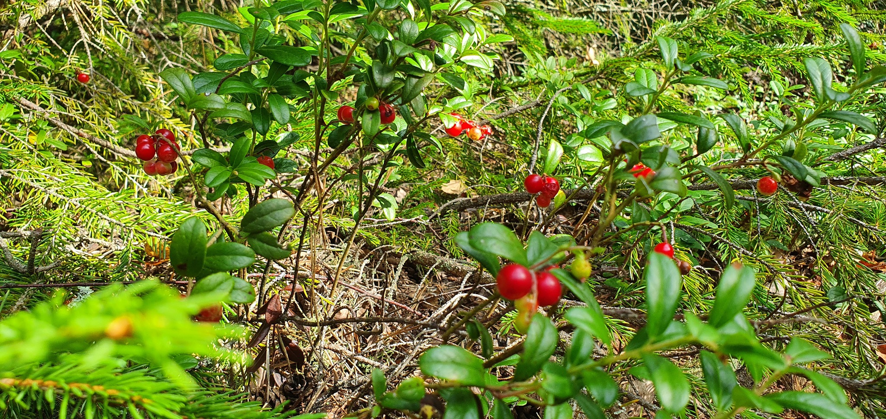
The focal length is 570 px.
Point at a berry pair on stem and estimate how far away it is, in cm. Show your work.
Position in the image: (527, 292)
Edge pixels: (498, 273), (552, 305)
Apparent size = sqrt((552 - 498)^2 + (305 - 273)^2) = 63 px
Actual size: about 1.4 cm
Distance from the camera = focal length * actual size / apparent size = 570 * 1.4 / 63 = 12.7 cm
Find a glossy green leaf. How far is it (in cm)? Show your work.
Position in the image: (661, 292)
Edge pixels: (657, 336), (662, 254)
Apparent size = sqrt((662 - 657)^2 + (336 - 254)^2) = 82 px
Actual size: about 1.9 cm
Distance from the camera = focal length * actual size / apparent size = 570 * 1.9 / 82 = 13.2 cm
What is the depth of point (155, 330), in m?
0.083
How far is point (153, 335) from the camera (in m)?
0.083
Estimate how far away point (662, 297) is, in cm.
13.0
